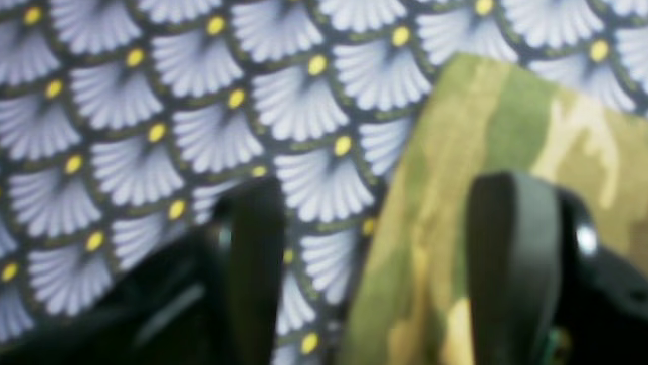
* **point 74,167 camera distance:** 19 centimetres
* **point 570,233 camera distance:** 8 centimetres
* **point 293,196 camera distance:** 18 centimetres
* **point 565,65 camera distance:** 17 centimetres
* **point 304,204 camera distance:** 17 centimetres
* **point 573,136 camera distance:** 16 centimetres
